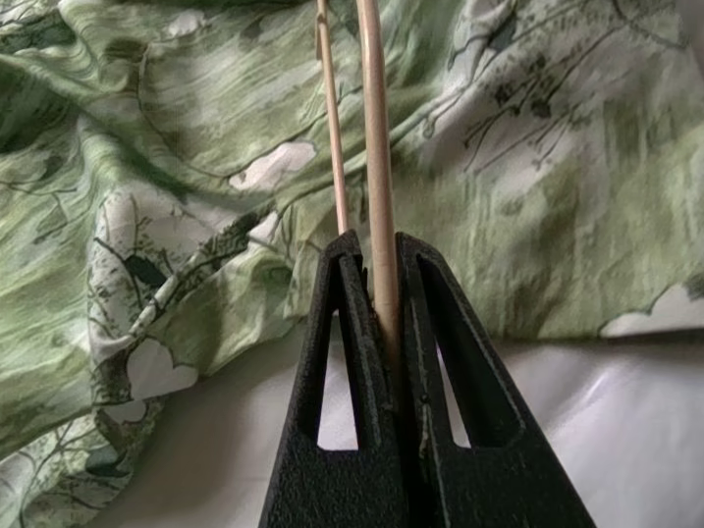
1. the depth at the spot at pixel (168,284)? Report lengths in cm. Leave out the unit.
25.9
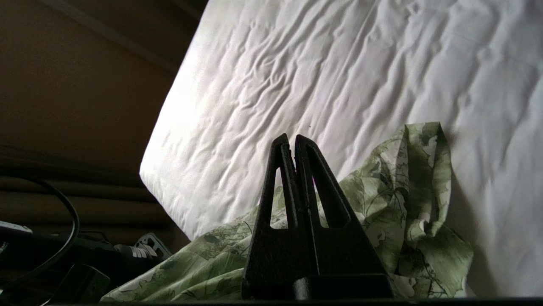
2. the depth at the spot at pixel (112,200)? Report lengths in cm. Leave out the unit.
146.4
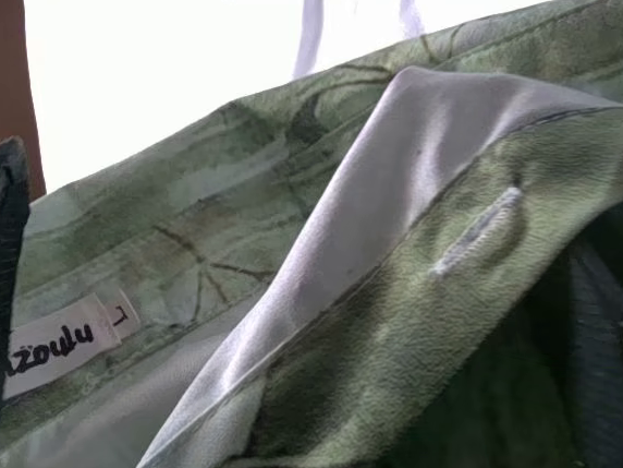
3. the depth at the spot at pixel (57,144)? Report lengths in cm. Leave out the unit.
63.5
